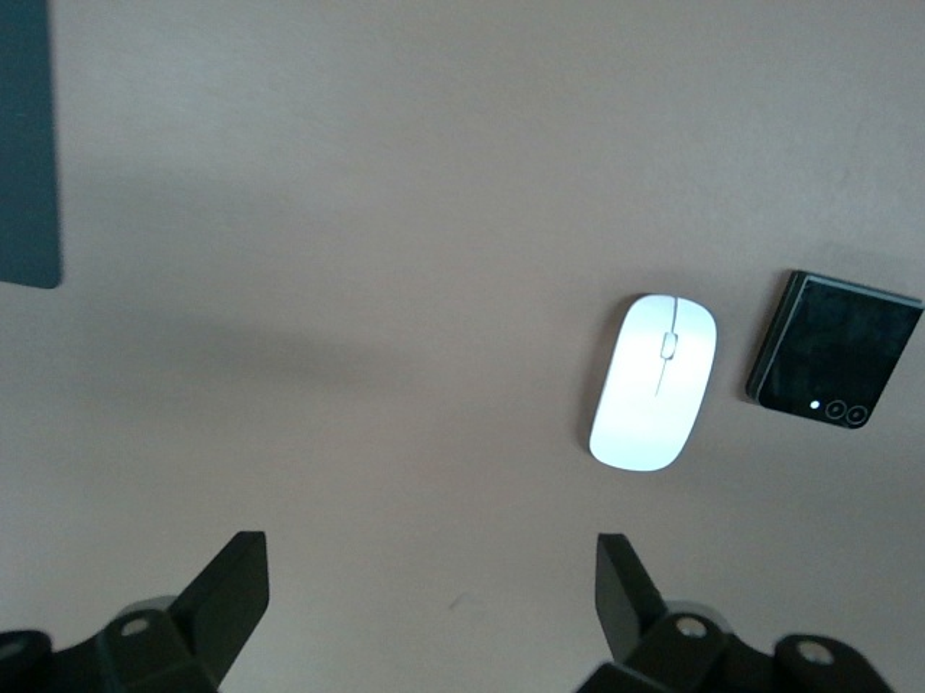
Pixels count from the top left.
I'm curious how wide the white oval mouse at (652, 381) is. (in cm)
5.8
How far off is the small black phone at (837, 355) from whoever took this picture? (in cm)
32.6
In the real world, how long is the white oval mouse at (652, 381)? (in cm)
11.0
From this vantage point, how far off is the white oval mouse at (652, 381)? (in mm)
326
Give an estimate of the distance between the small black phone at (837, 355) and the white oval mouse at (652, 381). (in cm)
11.0
